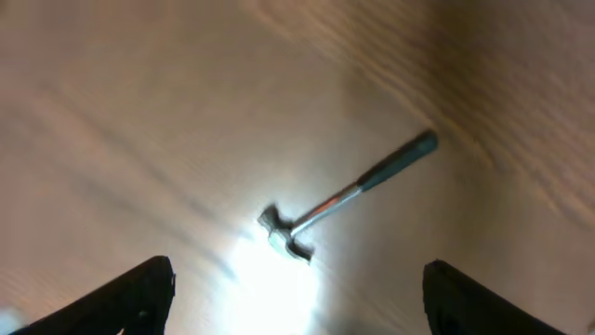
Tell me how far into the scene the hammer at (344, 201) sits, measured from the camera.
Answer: Roughly 29.2 cm
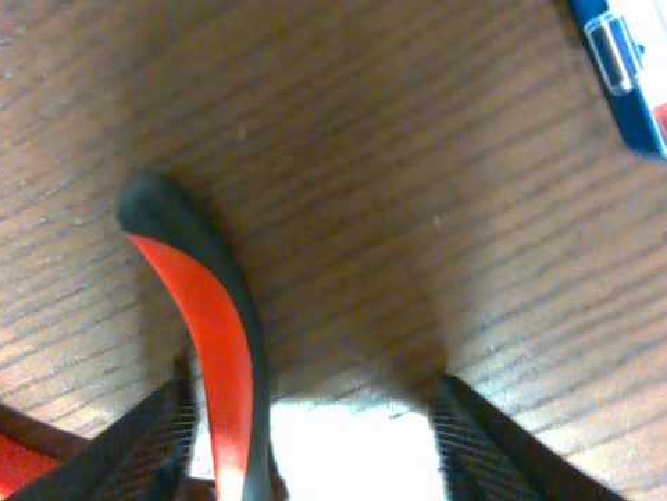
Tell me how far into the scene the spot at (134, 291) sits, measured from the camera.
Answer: Roughly 8.9 cm
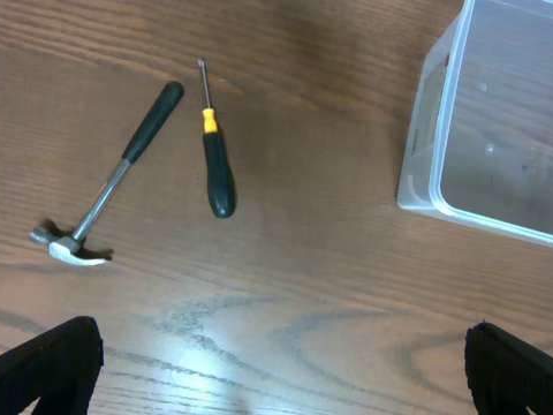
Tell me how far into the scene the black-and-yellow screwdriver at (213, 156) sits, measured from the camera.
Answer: Roughly 33.5 cm
